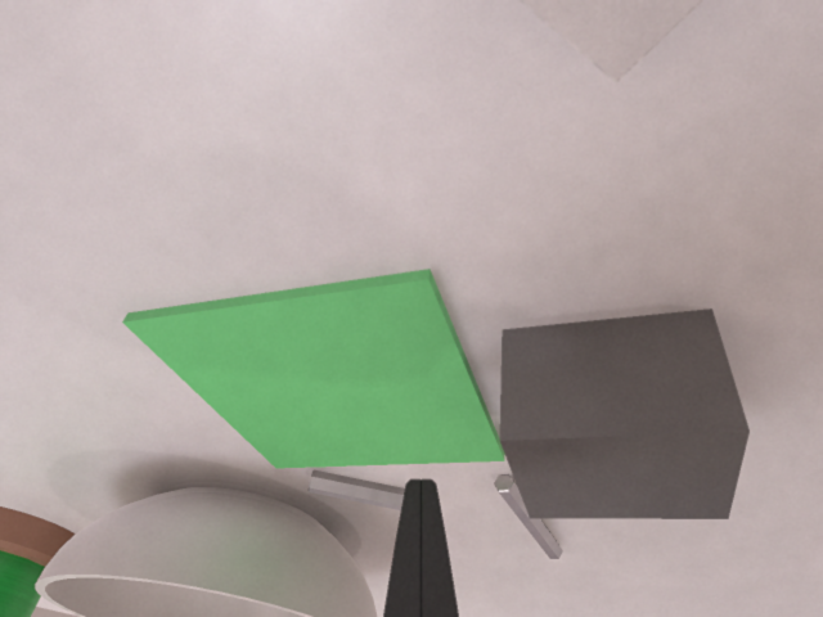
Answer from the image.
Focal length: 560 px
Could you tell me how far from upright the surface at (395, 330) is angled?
90°.
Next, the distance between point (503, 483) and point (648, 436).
10.3 cm.
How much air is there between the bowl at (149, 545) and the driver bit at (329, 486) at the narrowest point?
2.1 cm.
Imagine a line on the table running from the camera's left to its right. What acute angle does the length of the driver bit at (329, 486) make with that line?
11°.
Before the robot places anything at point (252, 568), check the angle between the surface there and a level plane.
77°.
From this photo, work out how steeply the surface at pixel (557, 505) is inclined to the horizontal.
0°.
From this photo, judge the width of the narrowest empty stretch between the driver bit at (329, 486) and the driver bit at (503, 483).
4.0 cm.
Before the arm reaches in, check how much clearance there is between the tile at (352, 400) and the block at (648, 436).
1.2 cm.
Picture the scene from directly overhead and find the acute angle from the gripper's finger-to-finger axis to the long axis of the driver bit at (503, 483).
65°.
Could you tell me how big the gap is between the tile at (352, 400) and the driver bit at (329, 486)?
0.8 cm.
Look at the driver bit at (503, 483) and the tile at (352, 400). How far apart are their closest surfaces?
1.7 cm.
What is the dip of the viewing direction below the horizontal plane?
41°.
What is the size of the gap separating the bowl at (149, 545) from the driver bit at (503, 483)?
7.9 cm.
